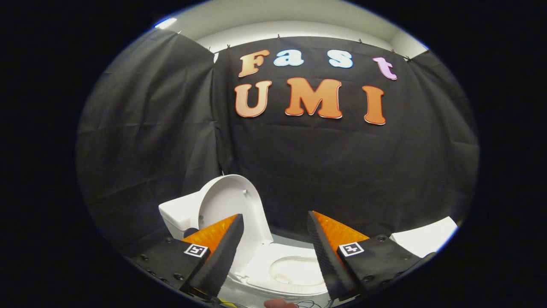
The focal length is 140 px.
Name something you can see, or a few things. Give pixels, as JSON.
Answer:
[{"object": "tank", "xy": [179, 213]}, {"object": "pale bowl", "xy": [297, 271]}, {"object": "seat", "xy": [265, 267]}, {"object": "toilet lid", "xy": [233, 205]}]

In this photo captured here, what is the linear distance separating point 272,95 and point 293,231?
4.797 feet

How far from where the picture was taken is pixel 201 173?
3.538ft

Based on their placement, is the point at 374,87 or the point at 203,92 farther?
the point at 203,92

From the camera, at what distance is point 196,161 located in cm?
104.6

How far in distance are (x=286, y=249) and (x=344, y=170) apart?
0.728 metres

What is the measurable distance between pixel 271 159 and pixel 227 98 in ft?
2.711

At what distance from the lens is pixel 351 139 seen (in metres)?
0.873

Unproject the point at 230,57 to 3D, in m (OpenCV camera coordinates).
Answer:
(-0.536, -1.283, 1.081)

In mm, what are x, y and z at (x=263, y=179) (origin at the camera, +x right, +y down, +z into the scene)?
(-120, 235, 1200)

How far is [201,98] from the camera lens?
3.467ft

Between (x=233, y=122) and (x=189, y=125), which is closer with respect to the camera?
(x=189, y=125)

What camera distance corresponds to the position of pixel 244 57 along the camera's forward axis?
3.381 ft

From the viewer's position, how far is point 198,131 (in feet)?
3.489

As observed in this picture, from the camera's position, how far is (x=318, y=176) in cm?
101.1

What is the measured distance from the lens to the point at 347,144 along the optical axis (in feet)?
2.916

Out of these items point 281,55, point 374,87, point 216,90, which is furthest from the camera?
point 216,90

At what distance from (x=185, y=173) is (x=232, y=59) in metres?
1.437
